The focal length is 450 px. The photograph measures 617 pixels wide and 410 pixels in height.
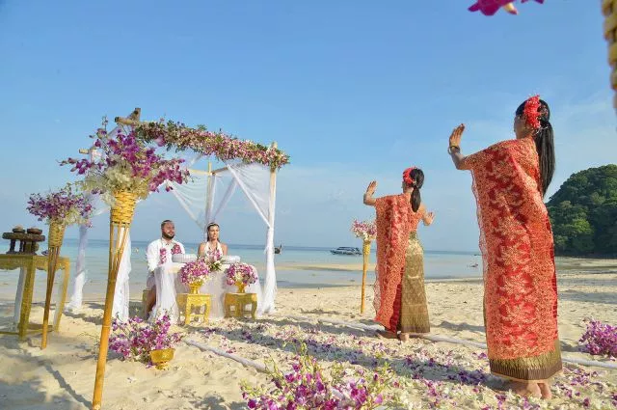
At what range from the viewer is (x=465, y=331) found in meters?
7.03

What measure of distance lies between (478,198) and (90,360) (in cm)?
410

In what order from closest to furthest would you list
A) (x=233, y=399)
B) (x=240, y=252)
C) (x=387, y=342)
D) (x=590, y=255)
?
(x=233, y=399) → (x=387, y=342) → (x=590, y=255) → (x=240, y=252)

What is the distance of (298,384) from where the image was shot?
2.56 meters

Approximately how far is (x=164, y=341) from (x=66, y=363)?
1.04m

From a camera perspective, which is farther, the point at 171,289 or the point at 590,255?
the point at 590,255

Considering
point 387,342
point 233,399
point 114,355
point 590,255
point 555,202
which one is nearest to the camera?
point 233,399

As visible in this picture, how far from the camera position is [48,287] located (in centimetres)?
498

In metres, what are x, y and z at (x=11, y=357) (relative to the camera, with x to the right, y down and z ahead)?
(-3.04, 1.56, 4.62)

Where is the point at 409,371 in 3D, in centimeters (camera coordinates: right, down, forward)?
(99, 164, 446)

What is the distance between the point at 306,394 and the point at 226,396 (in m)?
1.38

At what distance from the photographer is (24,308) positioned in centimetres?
550

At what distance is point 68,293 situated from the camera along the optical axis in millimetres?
11172

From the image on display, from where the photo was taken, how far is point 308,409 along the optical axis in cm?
241

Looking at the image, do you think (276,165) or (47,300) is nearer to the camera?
(47,300)

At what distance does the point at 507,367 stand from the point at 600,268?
29580mm

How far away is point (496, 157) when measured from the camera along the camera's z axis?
3818 millimetres

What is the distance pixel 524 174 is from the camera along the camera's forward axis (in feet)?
12.3

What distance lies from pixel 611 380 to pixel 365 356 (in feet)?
7.78

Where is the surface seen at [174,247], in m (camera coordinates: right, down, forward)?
(-2.58, 0.81, 8.70)

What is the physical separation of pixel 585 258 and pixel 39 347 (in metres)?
50.4

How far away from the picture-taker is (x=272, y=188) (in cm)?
946
